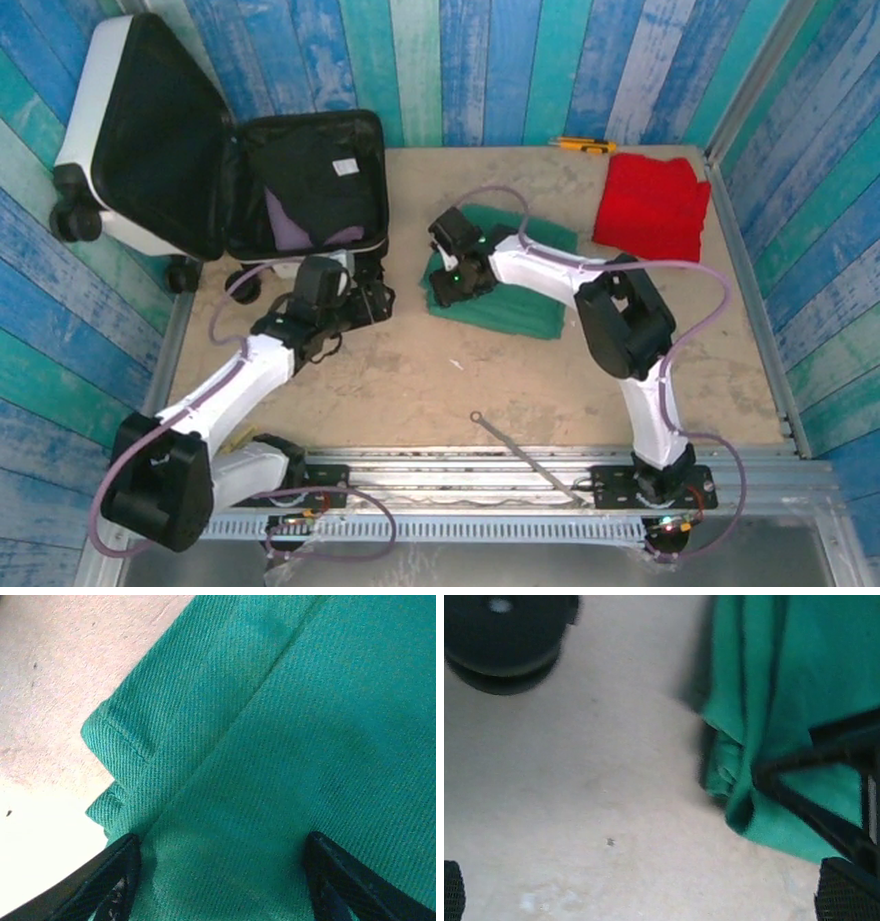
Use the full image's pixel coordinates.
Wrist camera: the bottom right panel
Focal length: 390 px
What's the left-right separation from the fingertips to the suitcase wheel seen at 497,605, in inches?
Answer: For the suitcase wheel seen at 497,605: 2.2 inches to the left.
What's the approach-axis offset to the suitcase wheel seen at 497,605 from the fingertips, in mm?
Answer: It's 93 millimetres.
